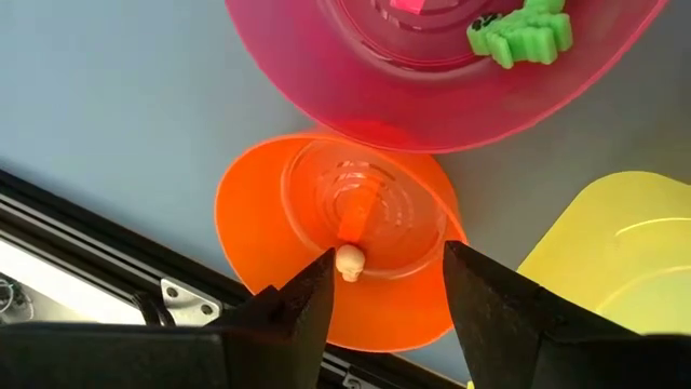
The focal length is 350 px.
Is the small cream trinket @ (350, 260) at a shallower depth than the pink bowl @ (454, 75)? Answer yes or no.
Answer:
no
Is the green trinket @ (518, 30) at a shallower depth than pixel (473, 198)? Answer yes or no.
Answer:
yes
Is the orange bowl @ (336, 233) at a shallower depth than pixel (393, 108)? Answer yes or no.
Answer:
no
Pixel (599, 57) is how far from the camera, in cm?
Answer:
8.8 cm
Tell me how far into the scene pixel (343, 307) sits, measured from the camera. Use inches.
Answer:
7.8 in
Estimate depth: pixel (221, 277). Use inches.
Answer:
10.5 in
